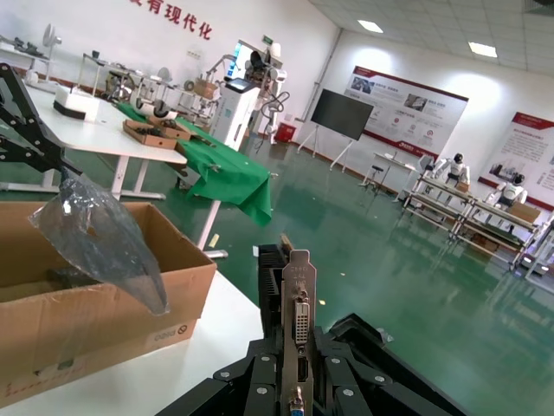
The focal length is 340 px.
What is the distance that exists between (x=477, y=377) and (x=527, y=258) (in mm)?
4271

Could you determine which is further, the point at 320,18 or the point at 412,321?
the point at 320,18

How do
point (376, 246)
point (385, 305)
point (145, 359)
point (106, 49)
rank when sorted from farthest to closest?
point (106, 49)
point (376, 246)
point (385, 305)
point (145, 359)

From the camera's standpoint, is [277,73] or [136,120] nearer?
[136,120]

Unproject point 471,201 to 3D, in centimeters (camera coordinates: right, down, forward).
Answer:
(325.8, -14.8, 569.9)

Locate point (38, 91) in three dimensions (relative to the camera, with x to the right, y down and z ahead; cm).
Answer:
(-134.2, -66.3, 187.2)

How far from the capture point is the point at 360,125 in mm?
6617

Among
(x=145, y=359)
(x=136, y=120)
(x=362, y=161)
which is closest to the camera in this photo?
(x=145, y=359)

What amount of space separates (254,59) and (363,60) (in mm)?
4590

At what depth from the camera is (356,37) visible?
734.9cm

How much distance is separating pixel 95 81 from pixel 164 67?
4.483 feet

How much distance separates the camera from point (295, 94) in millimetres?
7927

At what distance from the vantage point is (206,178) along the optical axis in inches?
72.09

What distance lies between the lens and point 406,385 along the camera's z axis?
1.748ft

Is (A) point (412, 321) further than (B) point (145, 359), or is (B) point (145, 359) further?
(A) point (412, 321)

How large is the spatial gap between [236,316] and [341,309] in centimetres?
182.3

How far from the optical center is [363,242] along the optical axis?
3.975m

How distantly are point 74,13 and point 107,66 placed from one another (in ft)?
2.748

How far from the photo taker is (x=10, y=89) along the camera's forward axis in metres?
0.336

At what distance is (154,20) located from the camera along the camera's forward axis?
5.823m

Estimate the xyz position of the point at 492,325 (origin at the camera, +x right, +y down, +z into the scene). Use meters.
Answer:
(2.007, 1.083, 3.157)

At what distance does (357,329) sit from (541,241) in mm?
6270

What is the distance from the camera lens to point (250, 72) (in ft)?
11.258
